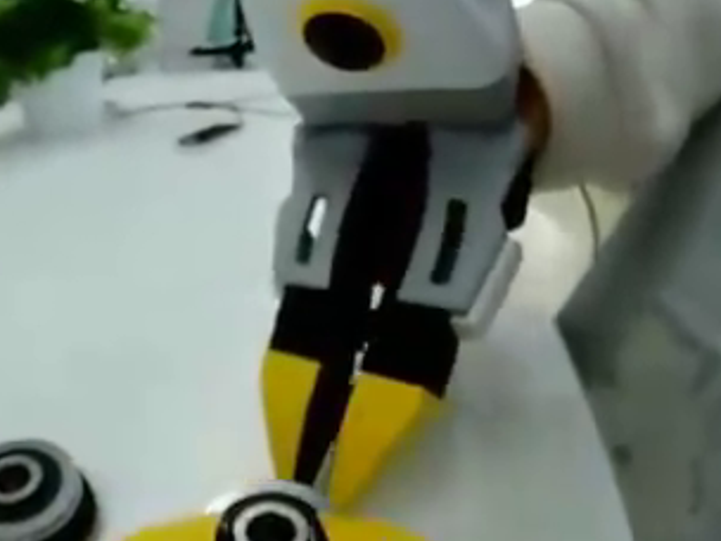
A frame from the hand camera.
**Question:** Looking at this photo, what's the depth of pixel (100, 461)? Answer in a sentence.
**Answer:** From the lens, pixel (100, 461) is about 0.149 metres away.

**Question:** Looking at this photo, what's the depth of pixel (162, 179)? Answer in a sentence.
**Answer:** From the lens, pixel (162, 179) is about 0.446 metres away.

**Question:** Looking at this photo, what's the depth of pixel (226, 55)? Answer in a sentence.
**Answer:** From the lens, pixel (226, 55) is about 1.926 metres away.

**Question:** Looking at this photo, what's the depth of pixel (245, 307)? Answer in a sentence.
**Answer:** From the lens, pixel (245, 307) is about 0.253 metres away.

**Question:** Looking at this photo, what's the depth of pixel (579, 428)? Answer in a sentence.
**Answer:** From the lens, pixel (579, 428) is about 0.190 metres away.

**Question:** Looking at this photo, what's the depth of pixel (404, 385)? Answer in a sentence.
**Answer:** From the lens, pixel (404, 385) is about 0.136 metres away.

